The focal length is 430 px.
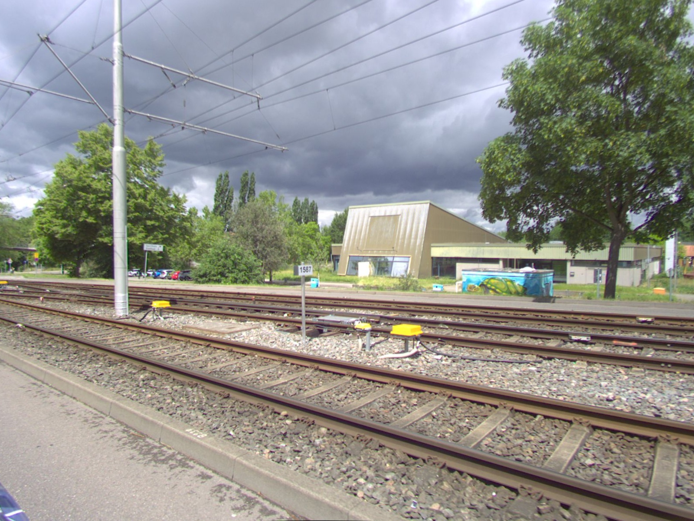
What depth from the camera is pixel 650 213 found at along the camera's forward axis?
50.1ft

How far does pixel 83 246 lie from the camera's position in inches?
1923

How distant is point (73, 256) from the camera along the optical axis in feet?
161

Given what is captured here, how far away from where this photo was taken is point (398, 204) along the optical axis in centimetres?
5996

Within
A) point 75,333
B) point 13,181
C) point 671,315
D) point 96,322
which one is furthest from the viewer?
point 13,181

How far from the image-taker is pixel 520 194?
52.2ft

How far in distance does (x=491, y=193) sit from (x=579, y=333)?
916cm

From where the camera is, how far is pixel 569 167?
13.2 meters

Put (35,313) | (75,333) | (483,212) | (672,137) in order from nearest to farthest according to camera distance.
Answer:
(75,333)
(672,137)
(35,313)
(483,212)

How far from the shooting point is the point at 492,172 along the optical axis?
15.3 m

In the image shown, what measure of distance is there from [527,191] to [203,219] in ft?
195

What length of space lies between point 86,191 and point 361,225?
35.1 metres

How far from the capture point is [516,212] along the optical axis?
15796 mm

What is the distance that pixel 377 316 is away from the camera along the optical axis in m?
11.4

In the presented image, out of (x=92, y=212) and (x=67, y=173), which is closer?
(x=67, y=173)

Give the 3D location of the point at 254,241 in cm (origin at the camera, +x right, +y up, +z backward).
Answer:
(-766, 156, -3556)

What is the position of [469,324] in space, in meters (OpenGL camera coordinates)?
(2.43, -1.25, -8.84)

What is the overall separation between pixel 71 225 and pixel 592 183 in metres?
42.3

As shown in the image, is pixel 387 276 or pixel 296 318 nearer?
pixel 296 318

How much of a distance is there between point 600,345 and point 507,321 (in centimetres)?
268

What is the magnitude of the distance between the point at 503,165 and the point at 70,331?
45.1 ft

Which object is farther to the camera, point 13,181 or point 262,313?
point 13,181

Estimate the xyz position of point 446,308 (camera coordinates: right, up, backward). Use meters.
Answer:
(2.82, -1.33, -12.52)
